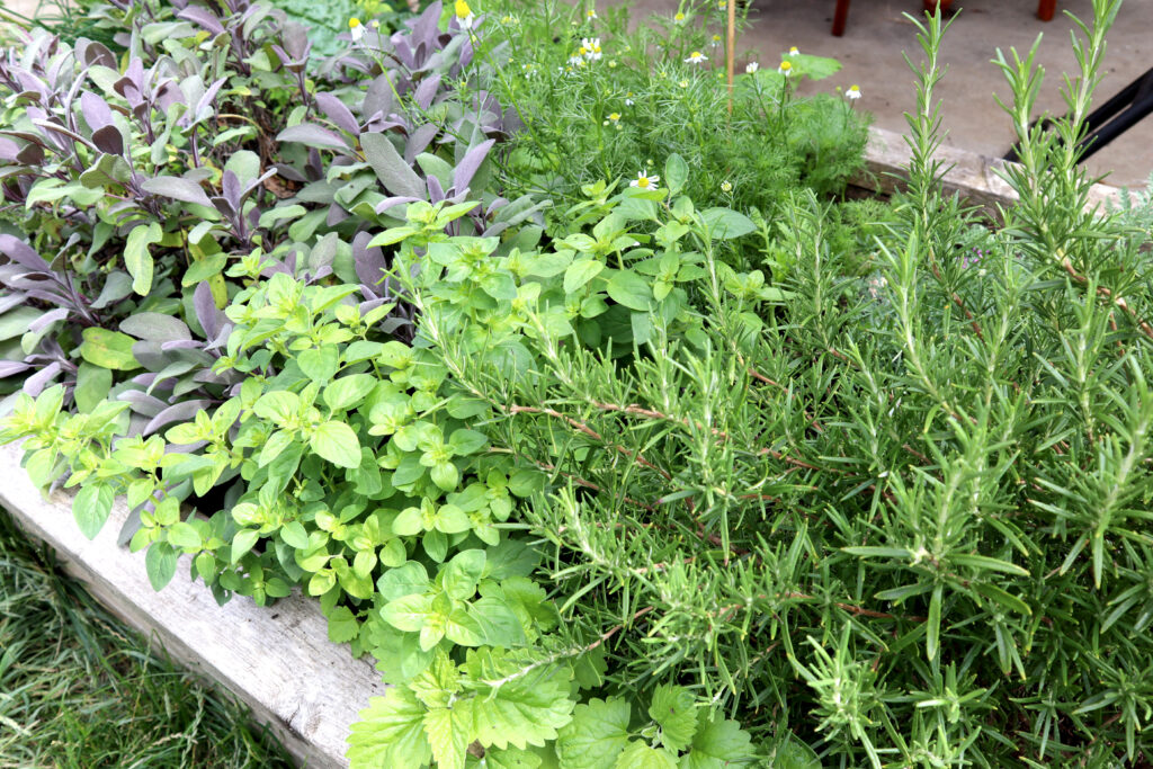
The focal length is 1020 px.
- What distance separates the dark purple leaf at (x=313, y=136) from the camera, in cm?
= 91.6
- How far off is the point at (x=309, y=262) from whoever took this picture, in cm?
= 85.8
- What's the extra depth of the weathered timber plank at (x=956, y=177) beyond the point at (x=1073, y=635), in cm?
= 48.9
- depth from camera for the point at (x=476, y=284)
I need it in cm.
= 69.9
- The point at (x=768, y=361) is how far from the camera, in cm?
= 60.7
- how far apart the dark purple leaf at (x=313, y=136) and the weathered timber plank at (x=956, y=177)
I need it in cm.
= 63.2
